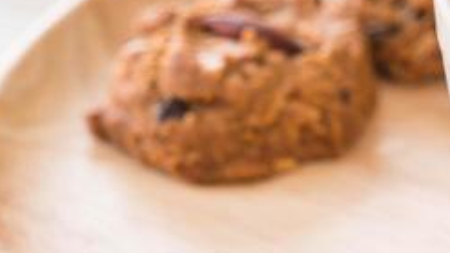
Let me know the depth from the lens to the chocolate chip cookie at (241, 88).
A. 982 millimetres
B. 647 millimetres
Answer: B. 647 millimetres
